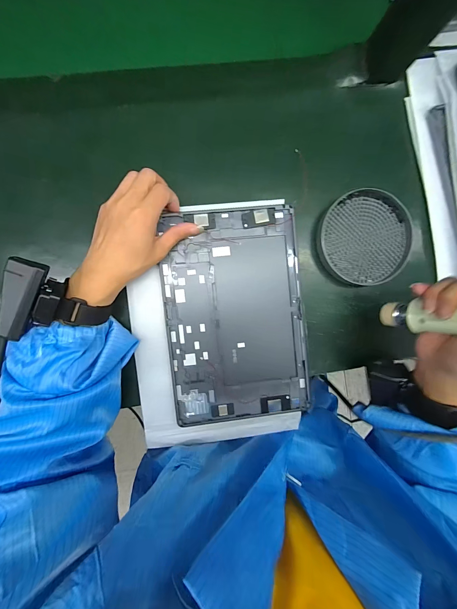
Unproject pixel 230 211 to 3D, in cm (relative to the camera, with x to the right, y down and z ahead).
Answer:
(0.3, -11.3, 32.1)

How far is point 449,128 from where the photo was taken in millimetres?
321

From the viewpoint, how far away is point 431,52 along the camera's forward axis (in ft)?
1.095

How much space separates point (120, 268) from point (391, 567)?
32.0 cm

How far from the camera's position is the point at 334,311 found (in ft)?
1.121

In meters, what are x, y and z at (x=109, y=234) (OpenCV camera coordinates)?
(-0.119, -0.070, 0.266)

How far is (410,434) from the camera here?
29.0cm

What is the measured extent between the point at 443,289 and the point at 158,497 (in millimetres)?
310

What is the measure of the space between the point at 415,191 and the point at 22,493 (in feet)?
1.713

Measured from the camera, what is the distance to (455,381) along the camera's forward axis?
246 mm

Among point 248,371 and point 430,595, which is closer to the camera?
point 430,595

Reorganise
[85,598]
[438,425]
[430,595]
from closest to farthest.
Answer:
1. [85,598]
2. [430,595]
3. [438,425]

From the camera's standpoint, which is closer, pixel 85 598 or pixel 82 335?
pixel 85 598

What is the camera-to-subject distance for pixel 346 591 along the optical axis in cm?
18.0

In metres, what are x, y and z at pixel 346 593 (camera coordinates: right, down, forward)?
(0.079, 0.194, 0.179)

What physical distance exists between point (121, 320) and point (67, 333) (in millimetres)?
64

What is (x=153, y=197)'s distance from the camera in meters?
0.261

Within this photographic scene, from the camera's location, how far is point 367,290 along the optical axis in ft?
1.125

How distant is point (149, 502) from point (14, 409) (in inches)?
5.70

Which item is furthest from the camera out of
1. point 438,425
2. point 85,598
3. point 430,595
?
point 438,425

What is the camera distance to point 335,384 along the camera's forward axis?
0.625 metres

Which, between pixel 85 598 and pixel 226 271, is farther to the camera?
pixel 226 271

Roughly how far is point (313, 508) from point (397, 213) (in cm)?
33.7
